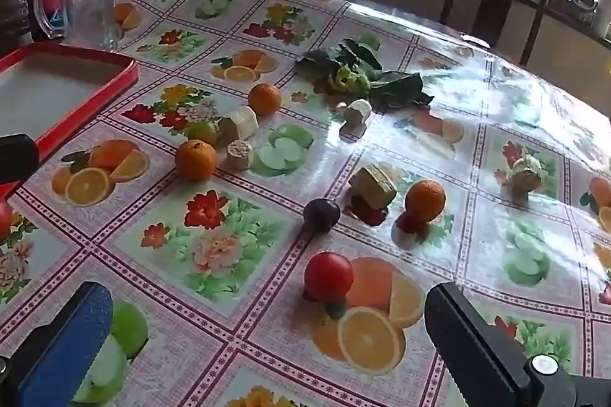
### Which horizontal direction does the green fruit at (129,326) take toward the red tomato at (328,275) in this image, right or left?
right

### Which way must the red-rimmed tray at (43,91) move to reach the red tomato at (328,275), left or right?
right

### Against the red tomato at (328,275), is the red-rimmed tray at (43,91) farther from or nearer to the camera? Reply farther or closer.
farther

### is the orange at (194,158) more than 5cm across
No

